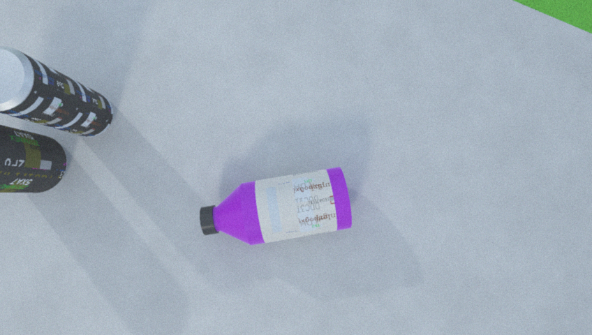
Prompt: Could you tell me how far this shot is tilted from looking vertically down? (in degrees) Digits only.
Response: 5

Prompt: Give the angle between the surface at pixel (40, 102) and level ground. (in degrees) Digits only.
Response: 90

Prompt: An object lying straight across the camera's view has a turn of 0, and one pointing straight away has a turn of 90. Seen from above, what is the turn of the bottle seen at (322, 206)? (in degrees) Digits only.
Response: 10

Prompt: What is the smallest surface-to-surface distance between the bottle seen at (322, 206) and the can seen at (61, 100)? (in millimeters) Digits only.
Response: 147

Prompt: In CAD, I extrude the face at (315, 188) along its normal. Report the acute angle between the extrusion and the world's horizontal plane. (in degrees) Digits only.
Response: 64

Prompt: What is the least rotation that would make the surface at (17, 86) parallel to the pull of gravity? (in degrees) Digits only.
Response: 89

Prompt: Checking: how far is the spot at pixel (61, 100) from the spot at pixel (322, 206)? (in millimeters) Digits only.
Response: 257

